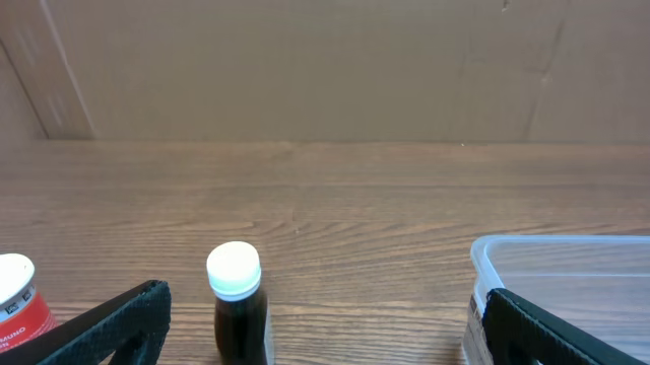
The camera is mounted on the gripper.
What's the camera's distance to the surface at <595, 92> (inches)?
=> Maybe 22.4 inches.
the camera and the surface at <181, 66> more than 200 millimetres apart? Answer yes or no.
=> yes
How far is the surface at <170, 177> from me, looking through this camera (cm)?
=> About 49.4 centimetres.
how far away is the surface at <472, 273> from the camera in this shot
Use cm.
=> It's about 33.1 centimetres away.
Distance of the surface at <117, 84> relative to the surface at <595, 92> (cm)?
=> It's about 82.5 centimetres.
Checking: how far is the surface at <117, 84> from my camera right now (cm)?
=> Around 55.5 centimetres.
